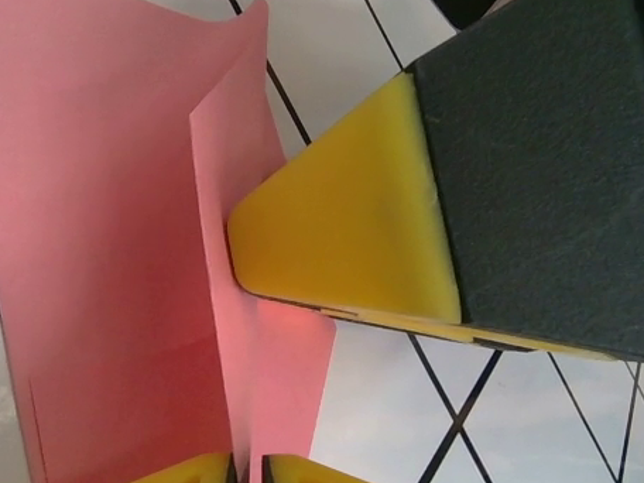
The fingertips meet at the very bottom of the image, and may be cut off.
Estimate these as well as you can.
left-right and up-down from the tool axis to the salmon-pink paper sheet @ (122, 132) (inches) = 1.2 left, 1.7 up
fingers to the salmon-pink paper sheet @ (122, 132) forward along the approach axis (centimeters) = 6.5
